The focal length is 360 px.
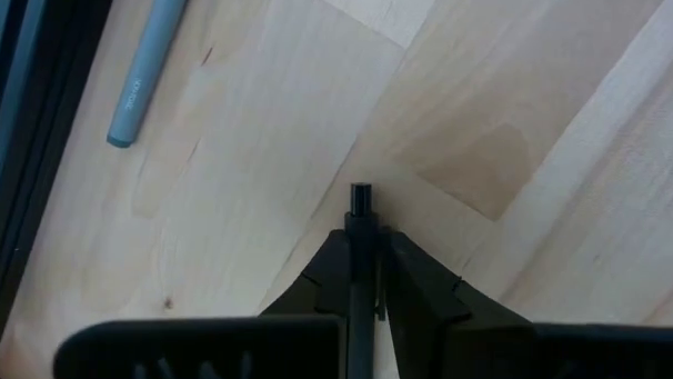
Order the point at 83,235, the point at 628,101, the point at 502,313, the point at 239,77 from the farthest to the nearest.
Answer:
the point at 83,235 → the point at 239,77 → the point at 628,101 → the point at 502,313

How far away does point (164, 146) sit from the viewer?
126mm

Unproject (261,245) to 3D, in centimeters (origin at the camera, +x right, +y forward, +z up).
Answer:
(-2.5, 12.2, -1.9)

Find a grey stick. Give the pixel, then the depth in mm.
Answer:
[147, 63], 118 mm

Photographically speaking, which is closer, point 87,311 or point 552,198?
point 552,198

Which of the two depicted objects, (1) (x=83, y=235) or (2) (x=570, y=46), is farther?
(1) (x=83, y=235)

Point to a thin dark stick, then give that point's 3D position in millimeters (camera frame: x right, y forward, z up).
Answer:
(361,195), at (7, 105, -2)

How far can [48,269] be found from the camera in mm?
153

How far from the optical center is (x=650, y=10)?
3.26 inches

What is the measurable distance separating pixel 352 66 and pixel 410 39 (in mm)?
17

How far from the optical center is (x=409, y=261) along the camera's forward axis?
8.3 cm

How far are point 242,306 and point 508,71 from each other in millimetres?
112

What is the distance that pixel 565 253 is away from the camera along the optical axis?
0.315 ft

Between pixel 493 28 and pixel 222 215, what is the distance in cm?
10.0

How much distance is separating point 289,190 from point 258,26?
0.051m

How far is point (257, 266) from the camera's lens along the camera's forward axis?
124mm

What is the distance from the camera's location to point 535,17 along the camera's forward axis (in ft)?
0.293

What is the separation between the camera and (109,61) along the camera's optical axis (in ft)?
0.416

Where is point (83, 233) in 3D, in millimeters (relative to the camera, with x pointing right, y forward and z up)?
(-101, 144, -18)
